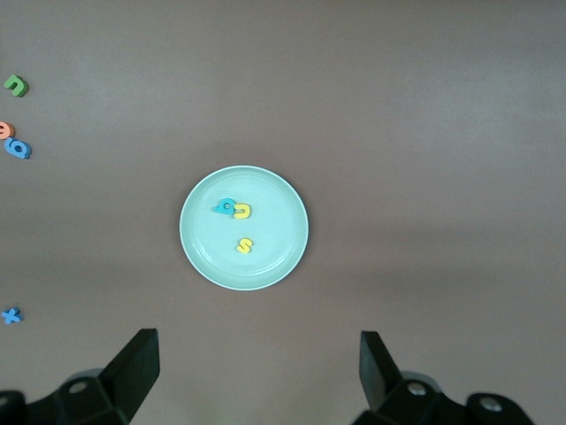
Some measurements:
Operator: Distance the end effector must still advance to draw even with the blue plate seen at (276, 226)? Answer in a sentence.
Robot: The axial distance from the jaws to the blue plate seen at (276, 226) is 0.387 m.
